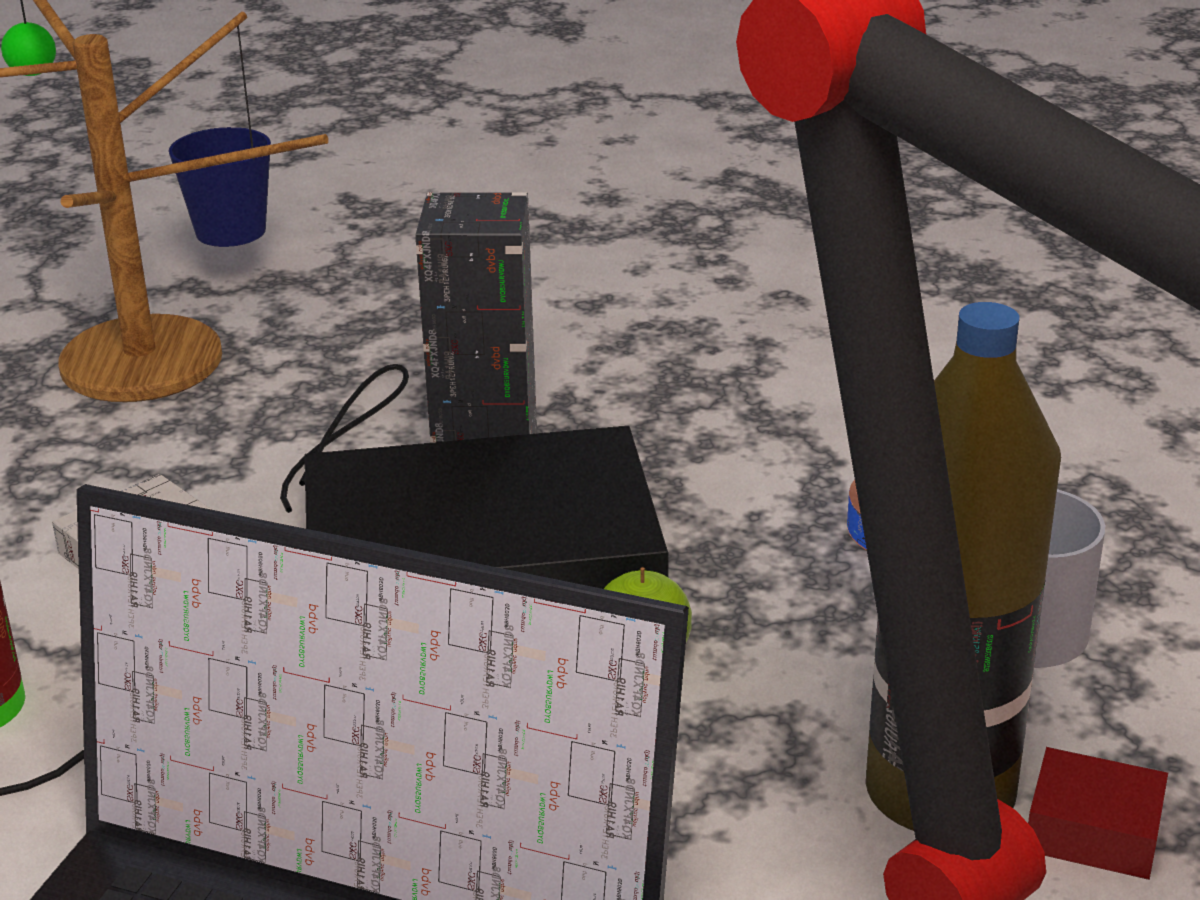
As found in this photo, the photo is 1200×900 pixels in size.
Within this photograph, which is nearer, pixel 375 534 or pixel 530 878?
pixel 530 878

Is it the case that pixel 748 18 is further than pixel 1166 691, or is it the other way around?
pixel 1166 691

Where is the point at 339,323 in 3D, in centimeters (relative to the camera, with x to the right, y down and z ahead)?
(-22.2, -10.8, 163.2)

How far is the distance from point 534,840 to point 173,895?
211 mm

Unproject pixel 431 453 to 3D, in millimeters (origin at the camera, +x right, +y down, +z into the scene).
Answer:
(-121, 2, 1369)

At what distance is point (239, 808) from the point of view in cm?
104.4

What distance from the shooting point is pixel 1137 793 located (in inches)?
42.25

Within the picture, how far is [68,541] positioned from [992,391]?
674 millimetres

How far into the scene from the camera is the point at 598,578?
1263 millimetres

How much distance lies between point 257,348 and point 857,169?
893 mm

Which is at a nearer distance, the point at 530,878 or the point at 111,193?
the point at 530,878

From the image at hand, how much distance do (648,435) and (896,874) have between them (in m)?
0.594

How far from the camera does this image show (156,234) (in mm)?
1789

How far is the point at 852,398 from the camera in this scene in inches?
32.95

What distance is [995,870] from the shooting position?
0.907 meters

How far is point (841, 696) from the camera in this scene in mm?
1196

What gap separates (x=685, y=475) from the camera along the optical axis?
141.8cm
